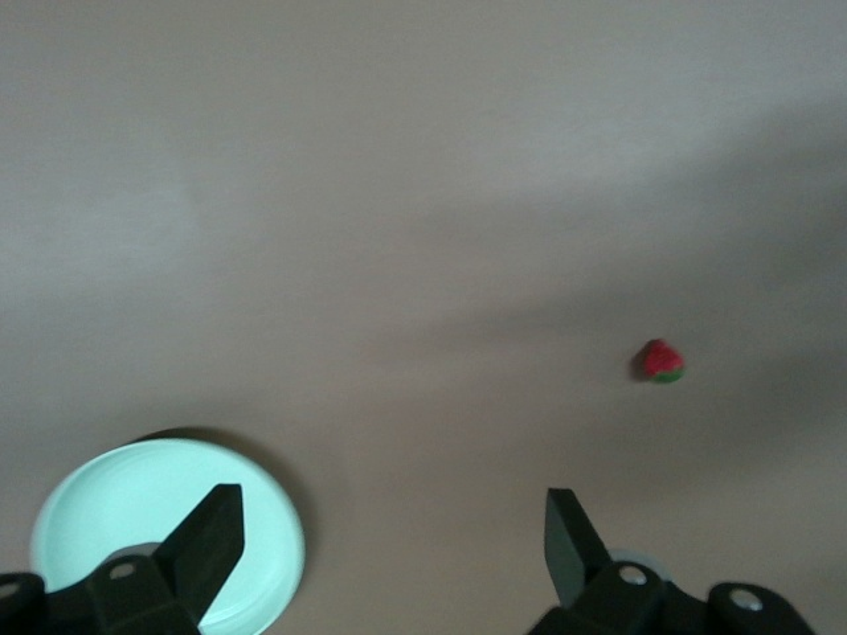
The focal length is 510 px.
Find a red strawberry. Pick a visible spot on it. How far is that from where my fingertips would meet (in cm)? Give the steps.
Where the fingertips would meet: at (395, 517), depth ≈ 16.4 cm
Red strawberry: at (663, 363), depth ≈ 43.0 cm
Forward = object depth - fingertip depth = 43.0 - 16.4 = 26.6 cm
Right of the fingertips ≈ 20.9 cm
Down from the fingertips ≈ -2.9 cm
Distance = √(forward² + right² + down²) = √(26.6² + 20.9² + (-2.9)²) = 34.0 cm
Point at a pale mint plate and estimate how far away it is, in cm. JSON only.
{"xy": [130, 495], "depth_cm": 41.0}
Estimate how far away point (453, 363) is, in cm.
42.7
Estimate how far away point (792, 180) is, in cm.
43.6
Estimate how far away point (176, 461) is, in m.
0.41
